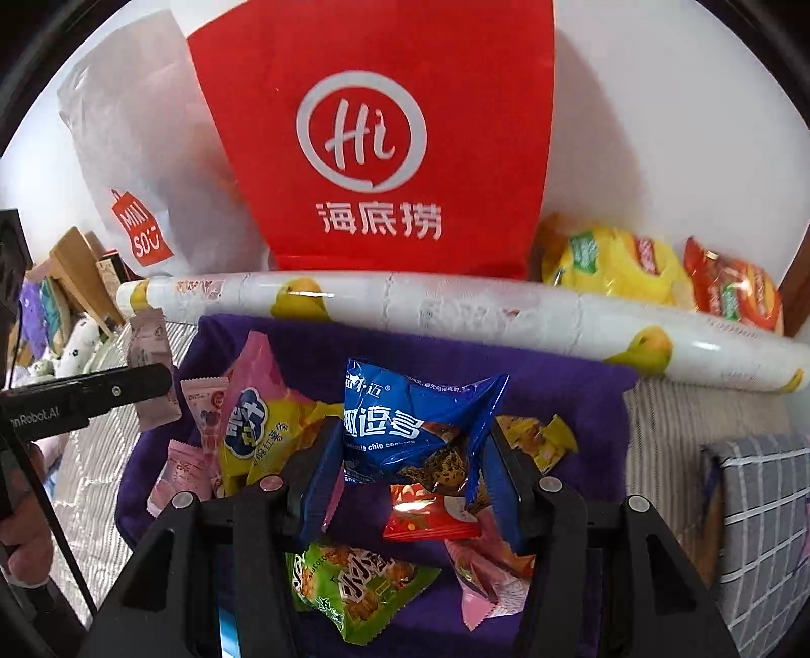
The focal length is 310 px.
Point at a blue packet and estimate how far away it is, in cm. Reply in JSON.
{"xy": [411, 430], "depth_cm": 10.2}
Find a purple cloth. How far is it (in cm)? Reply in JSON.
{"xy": [547, 384], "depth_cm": 18.9}
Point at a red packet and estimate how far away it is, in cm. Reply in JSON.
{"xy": [389, 147], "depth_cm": 15.7}
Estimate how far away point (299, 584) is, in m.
0.11
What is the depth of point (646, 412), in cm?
19.4
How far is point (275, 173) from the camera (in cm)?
18.5
